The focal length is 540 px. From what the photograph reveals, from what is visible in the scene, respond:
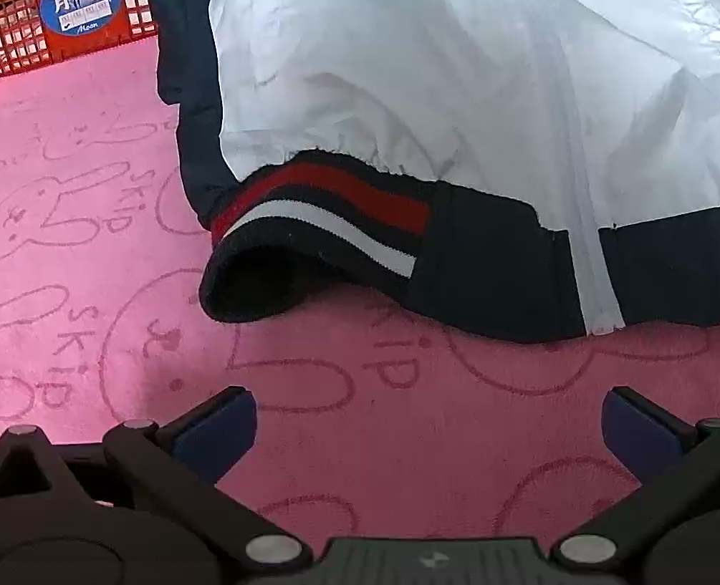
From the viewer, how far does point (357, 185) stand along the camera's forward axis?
0.187 meters

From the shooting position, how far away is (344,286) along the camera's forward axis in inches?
8.11

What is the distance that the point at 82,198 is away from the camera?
27.1cm

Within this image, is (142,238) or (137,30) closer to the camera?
(142,238)

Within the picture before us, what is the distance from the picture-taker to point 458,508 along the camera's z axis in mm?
143

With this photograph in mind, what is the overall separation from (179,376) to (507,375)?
4.51 inches

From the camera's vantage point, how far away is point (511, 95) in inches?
8.30

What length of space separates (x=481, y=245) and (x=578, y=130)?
7.6 cm

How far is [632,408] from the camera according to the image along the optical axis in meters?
0.110

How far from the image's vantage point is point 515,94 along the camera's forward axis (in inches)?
8.30

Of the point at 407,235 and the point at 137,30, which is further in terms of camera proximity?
the point at 137,30

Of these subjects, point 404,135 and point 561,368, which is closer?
point 561,368

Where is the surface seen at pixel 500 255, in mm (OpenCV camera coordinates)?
(50, -13, 186)

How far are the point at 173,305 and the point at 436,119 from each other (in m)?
0.129

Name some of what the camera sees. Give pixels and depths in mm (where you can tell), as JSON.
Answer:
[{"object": "pink towel", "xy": [5, 243], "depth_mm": 251}, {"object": "red basket", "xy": [5, 7]}]

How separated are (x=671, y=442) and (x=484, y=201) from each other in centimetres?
12.2

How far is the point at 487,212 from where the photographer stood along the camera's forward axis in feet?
0.628

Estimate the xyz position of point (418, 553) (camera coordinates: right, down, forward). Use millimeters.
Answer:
(6, 32, 61)
